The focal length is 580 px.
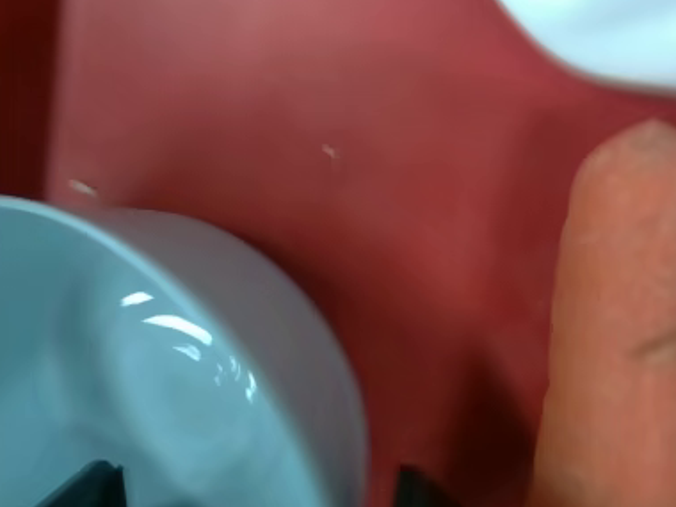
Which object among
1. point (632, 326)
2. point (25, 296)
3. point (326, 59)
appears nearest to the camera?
point (632, 326)

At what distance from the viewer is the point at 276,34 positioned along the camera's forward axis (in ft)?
0.38

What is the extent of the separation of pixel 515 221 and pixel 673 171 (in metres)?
0.03

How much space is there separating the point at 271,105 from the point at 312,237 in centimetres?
2.9

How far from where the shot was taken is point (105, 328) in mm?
149

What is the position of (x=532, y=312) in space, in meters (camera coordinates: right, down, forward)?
(0.036, 0.011, 0.114)

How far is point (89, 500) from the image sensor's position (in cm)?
7.1

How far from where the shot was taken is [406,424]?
129mm

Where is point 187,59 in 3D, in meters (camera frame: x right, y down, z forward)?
(-0.033, -0.042, 0.124)

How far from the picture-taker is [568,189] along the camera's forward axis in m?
0.11

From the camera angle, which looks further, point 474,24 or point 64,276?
point 64,276

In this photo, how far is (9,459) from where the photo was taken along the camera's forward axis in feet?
0.47

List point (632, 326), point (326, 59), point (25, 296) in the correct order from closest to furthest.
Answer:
point (632, 326) → point (326, 59) → point (25, 296)

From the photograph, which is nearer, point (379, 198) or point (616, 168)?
point (616, 168)

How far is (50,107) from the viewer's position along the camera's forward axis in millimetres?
137

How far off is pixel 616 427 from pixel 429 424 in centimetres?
4.2

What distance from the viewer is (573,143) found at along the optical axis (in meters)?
0.10

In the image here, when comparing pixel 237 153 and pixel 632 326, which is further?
pixel 237 153

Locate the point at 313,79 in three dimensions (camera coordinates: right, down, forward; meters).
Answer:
(-0.005, -0.034, 0.116)

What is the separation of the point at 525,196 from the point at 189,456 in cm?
10.4

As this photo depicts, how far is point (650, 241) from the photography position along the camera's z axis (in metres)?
0.09

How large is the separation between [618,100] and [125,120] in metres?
0.10

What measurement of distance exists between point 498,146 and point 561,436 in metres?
0.05
